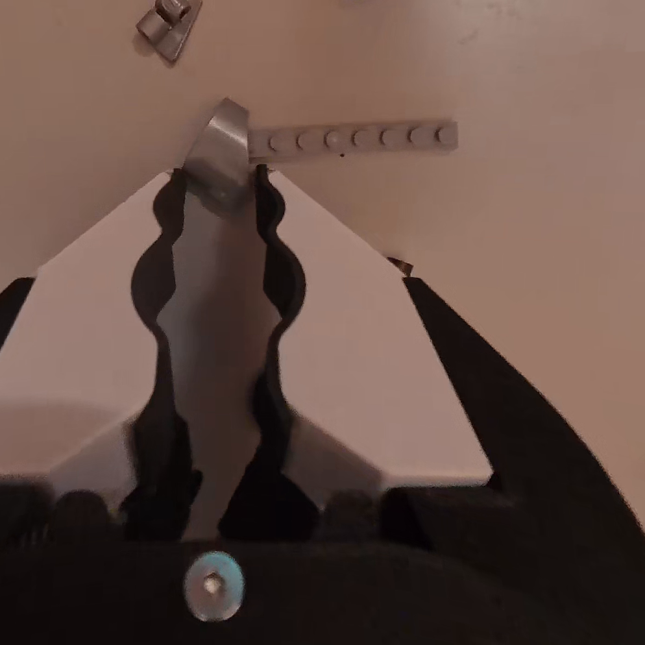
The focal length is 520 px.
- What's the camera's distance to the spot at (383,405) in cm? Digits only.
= 7.8
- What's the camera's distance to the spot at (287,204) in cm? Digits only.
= 11.3
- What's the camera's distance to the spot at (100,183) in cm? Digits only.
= 14.2
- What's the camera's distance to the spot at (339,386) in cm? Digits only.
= 7.9
